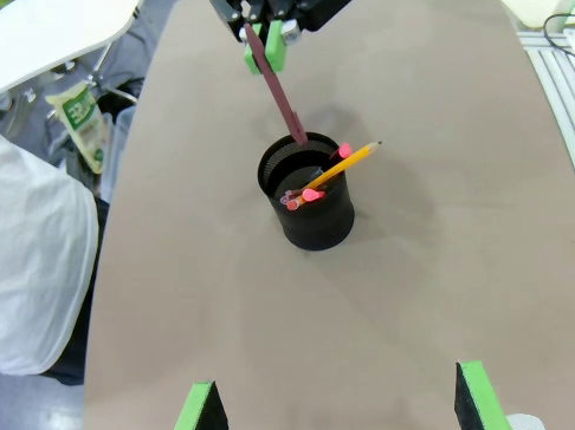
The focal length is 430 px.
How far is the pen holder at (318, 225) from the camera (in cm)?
44.9
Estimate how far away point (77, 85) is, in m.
1.437
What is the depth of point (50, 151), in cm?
162.1
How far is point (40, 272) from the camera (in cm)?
54.5
